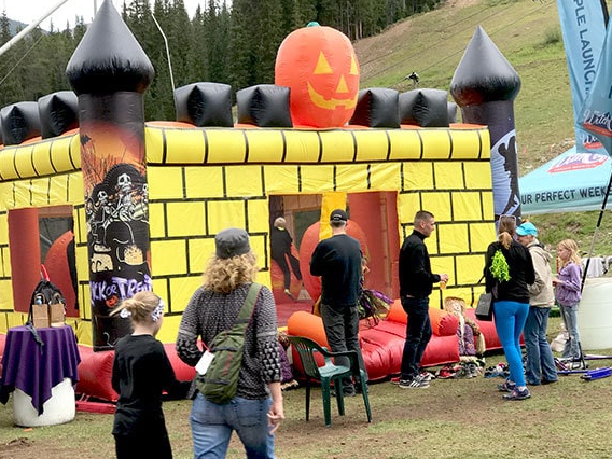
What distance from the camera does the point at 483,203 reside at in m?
11.0

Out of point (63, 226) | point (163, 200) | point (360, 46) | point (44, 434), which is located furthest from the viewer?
point (360, 46)

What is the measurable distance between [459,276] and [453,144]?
1.46 m

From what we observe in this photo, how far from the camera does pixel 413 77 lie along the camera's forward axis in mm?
14448

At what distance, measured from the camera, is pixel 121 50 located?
8.65 metres

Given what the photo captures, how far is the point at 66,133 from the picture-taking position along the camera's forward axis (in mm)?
9435

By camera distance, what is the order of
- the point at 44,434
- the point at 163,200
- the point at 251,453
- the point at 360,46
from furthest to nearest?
the point at 360,46 > the point at 163,200 > the point at 44,434 > the point at 251,453

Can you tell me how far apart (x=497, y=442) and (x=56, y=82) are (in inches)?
2832

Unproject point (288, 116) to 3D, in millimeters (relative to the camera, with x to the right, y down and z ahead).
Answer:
(-179, -1131, 9738)

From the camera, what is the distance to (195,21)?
260ft

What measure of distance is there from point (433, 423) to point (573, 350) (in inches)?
124

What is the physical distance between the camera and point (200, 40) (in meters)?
72.4

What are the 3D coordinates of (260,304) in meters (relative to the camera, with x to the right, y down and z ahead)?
(-0.20, 0.32, 4.19)

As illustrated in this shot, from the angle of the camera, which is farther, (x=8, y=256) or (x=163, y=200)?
(x=8, y=256)

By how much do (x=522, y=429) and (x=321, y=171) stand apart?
3979mm

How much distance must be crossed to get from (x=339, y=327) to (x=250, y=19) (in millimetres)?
62195

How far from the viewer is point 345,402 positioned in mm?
8308

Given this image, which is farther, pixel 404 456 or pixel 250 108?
pixel 250 108

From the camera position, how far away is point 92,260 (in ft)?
28.8

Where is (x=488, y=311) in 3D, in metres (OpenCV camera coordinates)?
(1.49, 0.67, 7.94)

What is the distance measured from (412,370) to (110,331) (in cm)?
279

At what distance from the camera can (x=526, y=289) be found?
786 cm

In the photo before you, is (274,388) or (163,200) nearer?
(274,388)
